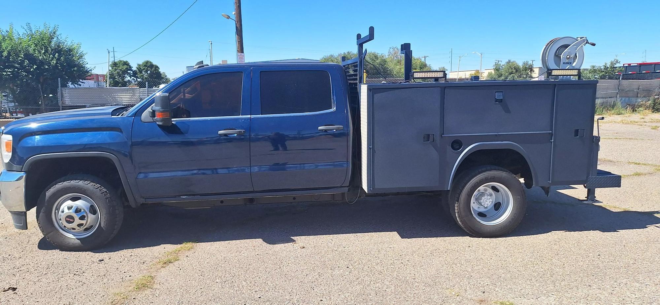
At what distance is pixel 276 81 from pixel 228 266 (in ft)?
6.62

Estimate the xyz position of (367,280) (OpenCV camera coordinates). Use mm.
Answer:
(332, 1130, 4031)

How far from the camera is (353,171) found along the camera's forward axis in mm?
5309

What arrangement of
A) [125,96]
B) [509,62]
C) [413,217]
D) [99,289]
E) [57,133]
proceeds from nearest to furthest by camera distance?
[99,289] → [57,133] → [413,217] → [125,96] → [509,62]

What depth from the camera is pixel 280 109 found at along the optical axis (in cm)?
494

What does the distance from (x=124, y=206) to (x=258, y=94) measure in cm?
209

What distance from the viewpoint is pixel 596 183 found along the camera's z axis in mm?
5238

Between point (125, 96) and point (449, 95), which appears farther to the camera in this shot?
point (125, 96)

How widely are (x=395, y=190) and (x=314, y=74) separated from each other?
5.17 ft

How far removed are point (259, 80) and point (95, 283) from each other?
2.52 meters

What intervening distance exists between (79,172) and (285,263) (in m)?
2.51

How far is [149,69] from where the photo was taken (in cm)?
5834

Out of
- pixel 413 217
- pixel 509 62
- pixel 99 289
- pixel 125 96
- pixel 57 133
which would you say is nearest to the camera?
pixel 99 289

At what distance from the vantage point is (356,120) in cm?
530

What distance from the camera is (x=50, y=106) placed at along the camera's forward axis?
2086cm

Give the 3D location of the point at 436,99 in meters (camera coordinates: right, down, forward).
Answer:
(1.14, -0.57, 4.87)

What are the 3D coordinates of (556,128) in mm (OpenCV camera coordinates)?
(2512, -264, 5047)

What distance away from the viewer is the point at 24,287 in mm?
3977

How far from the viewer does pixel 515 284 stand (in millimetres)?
3914

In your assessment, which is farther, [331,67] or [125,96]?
[125,96]

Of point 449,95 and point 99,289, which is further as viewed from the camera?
point 449,95

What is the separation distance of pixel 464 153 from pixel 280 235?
2.28m

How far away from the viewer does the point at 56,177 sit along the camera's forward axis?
5.11 meters
